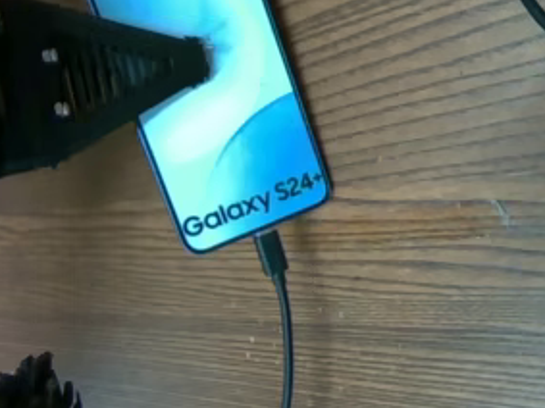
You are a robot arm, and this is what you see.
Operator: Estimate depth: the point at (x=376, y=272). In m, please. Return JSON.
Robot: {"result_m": 0.315}
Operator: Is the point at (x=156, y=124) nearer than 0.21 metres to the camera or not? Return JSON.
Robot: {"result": false}
